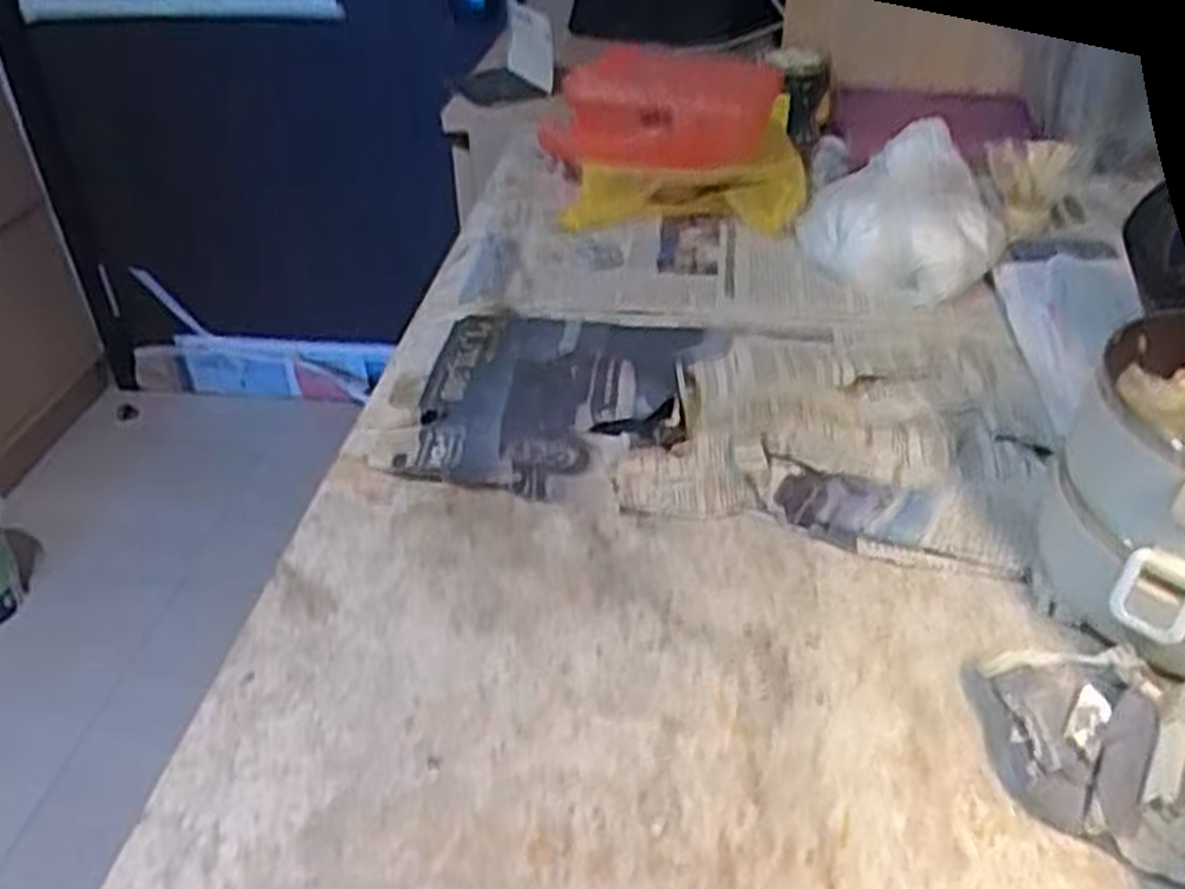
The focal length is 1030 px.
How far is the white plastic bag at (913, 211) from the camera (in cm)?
71.6
